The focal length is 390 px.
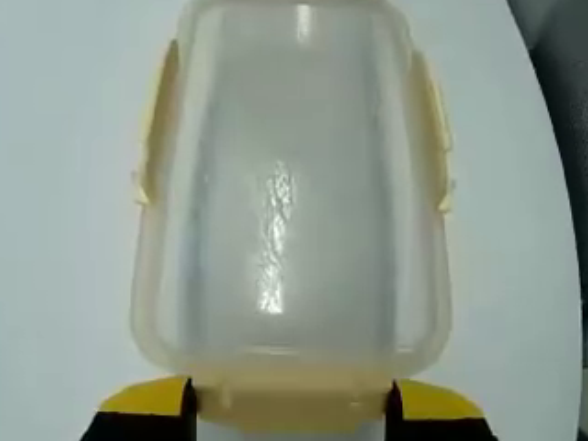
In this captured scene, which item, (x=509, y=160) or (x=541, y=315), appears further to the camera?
(x=509, y=160)

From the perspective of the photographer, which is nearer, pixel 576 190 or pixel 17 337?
pixel 17 337

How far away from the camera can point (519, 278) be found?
0.21m

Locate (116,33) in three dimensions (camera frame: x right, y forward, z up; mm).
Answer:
(-142, 262, 147)

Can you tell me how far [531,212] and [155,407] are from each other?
0.24 metres

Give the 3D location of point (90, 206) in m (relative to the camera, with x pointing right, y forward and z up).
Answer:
(-0.125, 0.216, 0.007)

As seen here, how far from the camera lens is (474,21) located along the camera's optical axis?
279 millimetres

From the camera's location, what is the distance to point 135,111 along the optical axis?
238mm

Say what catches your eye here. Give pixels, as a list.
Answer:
- clear plastic food container (294,206)

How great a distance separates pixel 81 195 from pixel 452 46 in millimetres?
289

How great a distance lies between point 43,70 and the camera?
0.25 metres

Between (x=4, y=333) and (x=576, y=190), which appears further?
(x=576, y=190)

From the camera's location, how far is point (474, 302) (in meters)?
0.20

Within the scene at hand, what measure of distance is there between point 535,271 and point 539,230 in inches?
1.10

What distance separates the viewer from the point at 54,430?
172mm

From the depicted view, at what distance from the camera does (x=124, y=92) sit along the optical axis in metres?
0.24

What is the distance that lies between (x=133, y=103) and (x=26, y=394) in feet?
0.67

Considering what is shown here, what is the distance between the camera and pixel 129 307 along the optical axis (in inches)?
7.82
